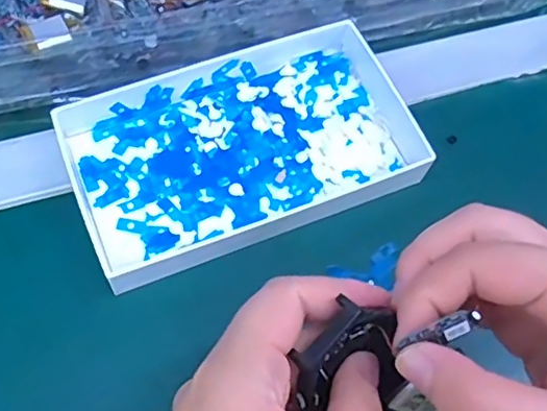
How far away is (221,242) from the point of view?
0.310m

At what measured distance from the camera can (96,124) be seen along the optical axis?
329 mm

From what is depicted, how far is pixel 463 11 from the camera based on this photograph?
1.269 feet

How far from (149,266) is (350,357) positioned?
0.123 m

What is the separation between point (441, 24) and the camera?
0.384 metres

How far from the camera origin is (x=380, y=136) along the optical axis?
13.55 inches

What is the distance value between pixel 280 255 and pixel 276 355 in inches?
5.26

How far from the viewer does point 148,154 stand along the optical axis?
32.8cm

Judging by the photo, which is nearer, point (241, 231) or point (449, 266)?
point (449, 266)

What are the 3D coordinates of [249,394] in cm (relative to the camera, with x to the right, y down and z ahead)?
(-0.7, 5.5, 17.7)

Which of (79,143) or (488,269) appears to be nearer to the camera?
(488,269)

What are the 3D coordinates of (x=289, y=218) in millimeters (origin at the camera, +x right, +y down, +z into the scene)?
(8, 7, 319)

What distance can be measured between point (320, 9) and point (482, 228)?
19.3 cm

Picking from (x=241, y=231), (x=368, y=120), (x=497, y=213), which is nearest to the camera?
(x=497, y=213)

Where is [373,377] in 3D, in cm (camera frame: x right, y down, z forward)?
(3.4, 5.9, 21.4)

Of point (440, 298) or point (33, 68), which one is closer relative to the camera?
point (440, 298)

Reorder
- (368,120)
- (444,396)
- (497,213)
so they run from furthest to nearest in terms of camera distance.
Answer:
1. (368,120)
2. (497,213)
3. (444,396)

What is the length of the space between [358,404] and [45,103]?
23.8 centimetres

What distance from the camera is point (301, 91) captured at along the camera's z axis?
0.350m

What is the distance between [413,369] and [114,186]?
0.186 metres

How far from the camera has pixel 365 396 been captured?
0.199 metres

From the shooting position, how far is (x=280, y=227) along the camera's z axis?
1.045 ft

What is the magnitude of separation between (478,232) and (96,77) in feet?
0.737
